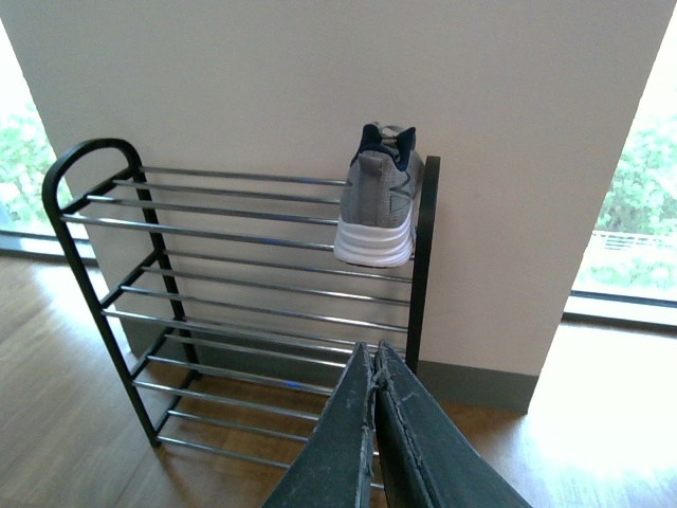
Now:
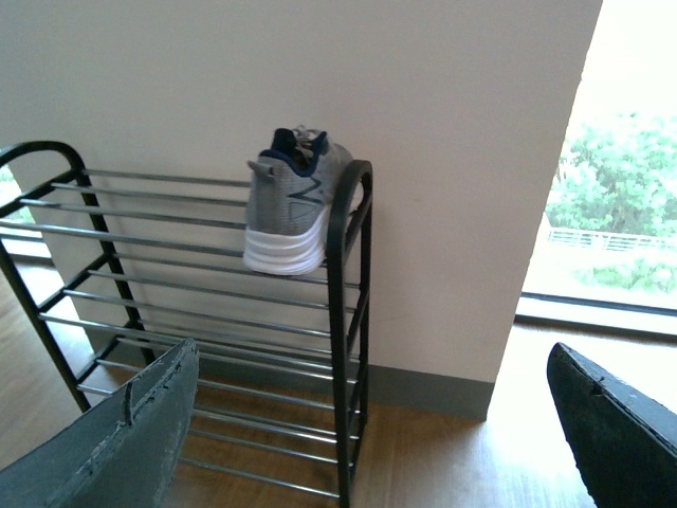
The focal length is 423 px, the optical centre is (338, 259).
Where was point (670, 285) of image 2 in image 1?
[667, 283]
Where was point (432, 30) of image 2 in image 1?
[428, 31]
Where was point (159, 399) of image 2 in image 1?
on the gripper
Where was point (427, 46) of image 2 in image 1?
[424, 47]
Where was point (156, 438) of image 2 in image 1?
on the gripper
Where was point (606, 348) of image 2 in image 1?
[605, 348]
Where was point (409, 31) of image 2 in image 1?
[406, 33]
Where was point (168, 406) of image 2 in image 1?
on the gripper
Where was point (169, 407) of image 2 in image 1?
on the gripper
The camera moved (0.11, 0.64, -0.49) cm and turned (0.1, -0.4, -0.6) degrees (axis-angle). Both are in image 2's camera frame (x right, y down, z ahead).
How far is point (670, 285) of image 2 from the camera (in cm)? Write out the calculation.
In image 1: (667, 283)
Lens distortion: small
With the camera's turn undone = (667, 283) rotated by (-0.1, 0.4, 0.6) degrees = (672, 287)
Shift in x = 672 - 670 = 2 px, too small to triangulate
Estimated depth ~ 113.0 cm
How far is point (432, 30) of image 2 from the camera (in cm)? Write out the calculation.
In image 1: (428, 31)
Lens distortion: small
With the camera's turn undone = (428, 31) rotated by (-0.1, 0.4, 0.6) degrees = (433, 33)
Shift in y = 33 - 30 = 3 px, too small to triangulate
Estimated depth ~ 50.4 cm
